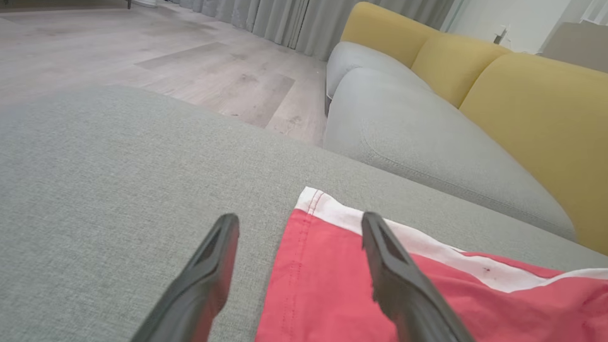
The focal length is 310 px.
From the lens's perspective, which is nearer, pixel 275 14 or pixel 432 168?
pixel 432 168

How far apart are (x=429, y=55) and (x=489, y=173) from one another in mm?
1940

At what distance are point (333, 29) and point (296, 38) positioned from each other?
0.413 metres

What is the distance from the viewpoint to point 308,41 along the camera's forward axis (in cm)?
352.7

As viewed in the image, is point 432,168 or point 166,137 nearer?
point 166,137

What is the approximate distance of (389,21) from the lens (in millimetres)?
2622

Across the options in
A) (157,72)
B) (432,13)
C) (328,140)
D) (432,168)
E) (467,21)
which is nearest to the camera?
(432,168)

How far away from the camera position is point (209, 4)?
3.479 metres

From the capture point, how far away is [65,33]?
61.65 inches

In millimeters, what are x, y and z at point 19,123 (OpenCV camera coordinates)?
(-265, -45, 278)

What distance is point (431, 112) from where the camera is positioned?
3.262ft

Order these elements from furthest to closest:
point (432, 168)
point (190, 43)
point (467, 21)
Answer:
point (467, 21)
point (190, 43)
point (432, 168)

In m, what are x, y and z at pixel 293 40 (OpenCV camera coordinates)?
(-0.118, -1.442, 3.529)

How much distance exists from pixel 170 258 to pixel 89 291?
48 millimetres

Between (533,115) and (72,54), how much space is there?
1.869 m

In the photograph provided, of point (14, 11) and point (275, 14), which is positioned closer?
point (14, 11)

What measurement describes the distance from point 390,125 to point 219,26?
2991 mm

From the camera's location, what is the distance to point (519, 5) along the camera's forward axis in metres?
2.003

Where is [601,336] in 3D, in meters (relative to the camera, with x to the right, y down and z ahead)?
(0.210, 0.116, 0.201)

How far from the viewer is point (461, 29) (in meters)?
2.746

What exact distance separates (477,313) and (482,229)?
0.667 ft

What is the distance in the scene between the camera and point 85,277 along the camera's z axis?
0.167m

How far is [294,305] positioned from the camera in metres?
0.178
